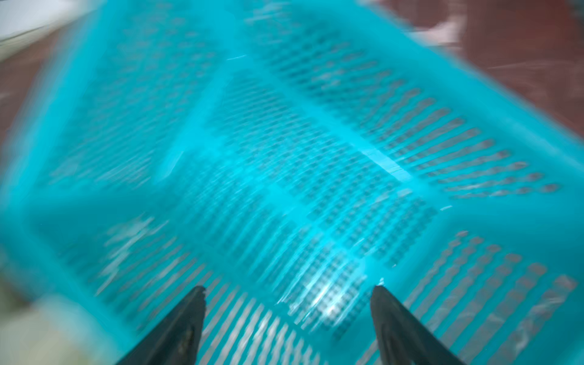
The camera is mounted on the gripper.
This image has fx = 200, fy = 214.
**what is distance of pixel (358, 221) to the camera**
22.1 centimeters.

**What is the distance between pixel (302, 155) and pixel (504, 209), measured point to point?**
17.2 centimeters.

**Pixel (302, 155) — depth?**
22.8 centimeters.

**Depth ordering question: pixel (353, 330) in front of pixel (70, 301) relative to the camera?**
No.

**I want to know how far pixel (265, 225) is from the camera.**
23.5 centimeters.

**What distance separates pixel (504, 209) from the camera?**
15.8 centimeters.

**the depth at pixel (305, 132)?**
22.7 centimeters.

